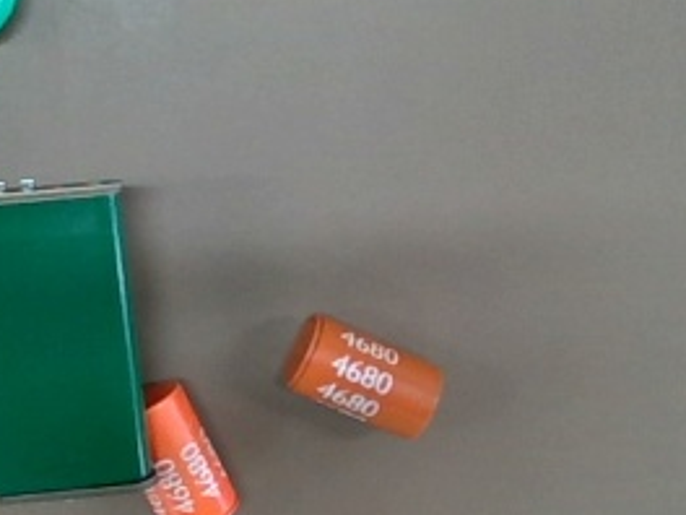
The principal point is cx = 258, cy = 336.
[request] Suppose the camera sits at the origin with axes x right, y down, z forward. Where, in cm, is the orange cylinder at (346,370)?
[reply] 4.8, 1.8, 54.7
